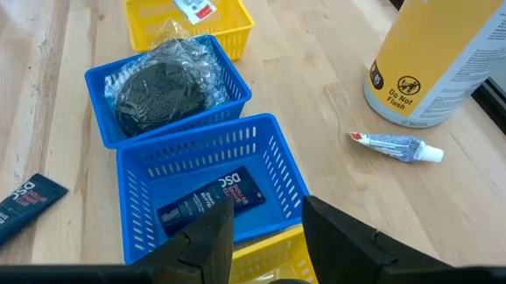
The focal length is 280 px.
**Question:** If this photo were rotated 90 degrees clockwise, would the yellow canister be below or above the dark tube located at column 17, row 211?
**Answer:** below

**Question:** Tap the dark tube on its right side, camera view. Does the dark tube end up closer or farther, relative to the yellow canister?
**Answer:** farther

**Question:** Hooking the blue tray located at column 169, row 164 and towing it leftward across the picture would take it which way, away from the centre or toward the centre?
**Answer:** away from the centre

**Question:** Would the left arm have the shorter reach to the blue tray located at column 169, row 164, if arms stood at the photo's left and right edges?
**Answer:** yes

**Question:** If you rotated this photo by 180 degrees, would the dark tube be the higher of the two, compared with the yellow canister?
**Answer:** yes

